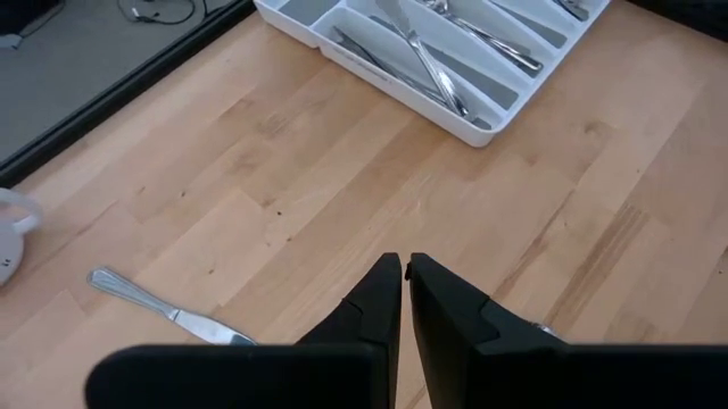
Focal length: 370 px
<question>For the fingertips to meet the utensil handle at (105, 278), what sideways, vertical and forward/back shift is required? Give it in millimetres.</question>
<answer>left 280 / down 141 / forward 230</answer>
